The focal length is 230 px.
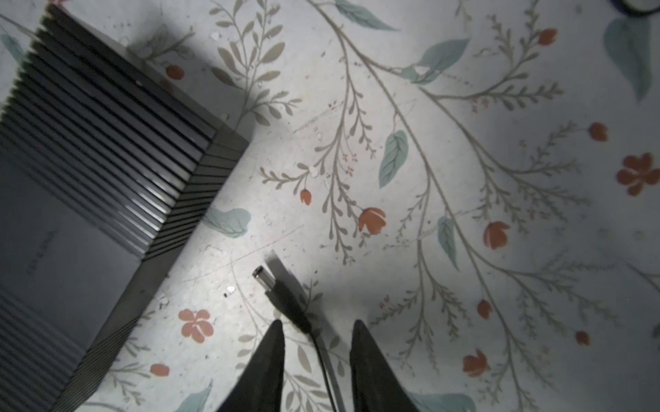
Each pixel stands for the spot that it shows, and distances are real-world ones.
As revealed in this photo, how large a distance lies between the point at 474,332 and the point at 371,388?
6.4 centimetres

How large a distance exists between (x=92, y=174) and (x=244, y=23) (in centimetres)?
7.8

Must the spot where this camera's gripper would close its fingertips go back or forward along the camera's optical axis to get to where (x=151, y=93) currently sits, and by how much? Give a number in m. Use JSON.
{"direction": "back", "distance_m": 0.019}

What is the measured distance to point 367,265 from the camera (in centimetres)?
10.3

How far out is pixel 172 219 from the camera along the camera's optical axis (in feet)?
0.265

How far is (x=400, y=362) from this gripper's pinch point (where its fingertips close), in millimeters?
45

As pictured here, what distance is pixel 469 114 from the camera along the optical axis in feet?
0.314

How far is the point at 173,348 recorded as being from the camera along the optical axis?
110 millimetres

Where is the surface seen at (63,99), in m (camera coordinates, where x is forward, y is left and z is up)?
(0.075, 0.083, 0.031)

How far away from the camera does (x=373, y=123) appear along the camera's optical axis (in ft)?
0.321

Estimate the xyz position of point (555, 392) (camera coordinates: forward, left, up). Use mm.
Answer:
(104, -107, -81)

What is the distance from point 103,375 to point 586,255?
0.743ft

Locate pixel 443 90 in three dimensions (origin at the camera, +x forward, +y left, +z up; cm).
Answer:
(9.5, -5.2, 4.3)

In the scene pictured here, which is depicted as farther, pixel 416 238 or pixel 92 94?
pixel 416 238

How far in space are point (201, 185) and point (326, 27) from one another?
0.255 ft

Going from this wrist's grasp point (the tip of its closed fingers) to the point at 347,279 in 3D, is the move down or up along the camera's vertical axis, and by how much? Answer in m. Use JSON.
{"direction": "up", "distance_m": 0.017}

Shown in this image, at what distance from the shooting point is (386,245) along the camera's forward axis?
10.2cm

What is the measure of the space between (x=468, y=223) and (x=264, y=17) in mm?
119

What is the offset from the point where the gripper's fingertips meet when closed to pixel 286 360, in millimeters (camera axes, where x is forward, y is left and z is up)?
(14, 14, -20)

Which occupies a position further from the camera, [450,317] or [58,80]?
[450,317]

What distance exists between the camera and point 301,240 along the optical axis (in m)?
0.103

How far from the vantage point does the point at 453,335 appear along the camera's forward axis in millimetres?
104

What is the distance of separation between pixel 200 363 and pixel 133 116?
0.345 feet

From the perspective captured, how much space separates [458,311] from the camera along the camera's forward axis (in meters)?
0.103

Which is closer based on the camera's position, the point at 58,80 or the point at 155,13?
the point at 58,80
